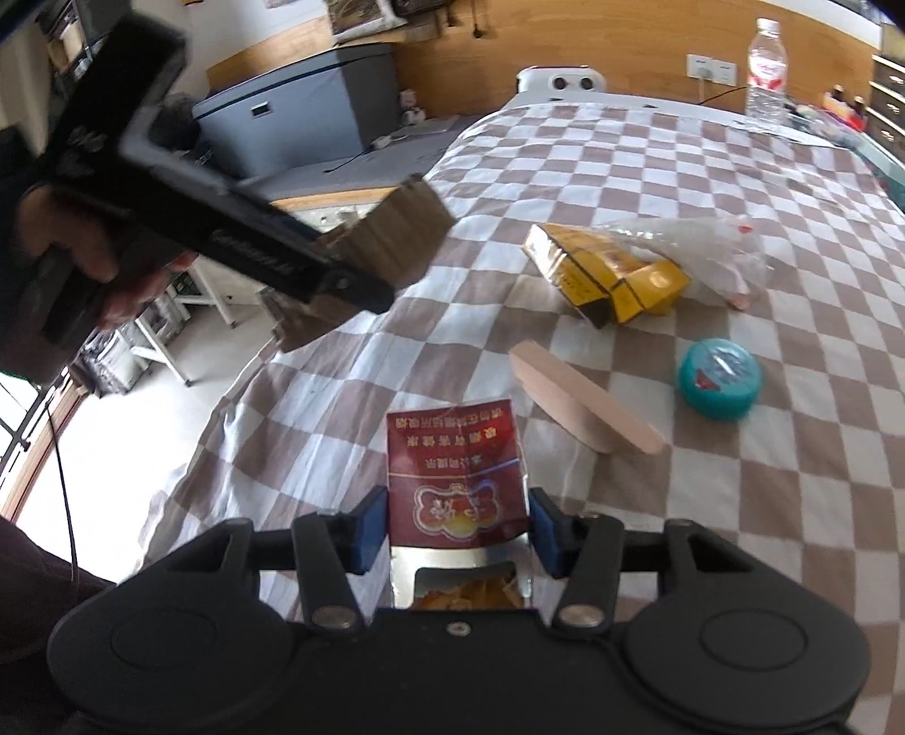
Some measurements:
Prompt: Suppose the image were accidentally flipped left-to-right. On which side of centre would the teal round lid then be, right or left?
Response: left

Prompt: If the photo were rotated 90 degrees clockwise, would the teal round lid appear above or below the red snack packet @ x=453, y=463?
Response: below

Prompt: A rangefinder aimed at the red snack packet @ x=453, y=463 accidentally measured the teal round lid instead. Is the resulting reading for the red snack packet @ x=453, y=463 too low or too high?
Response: too high

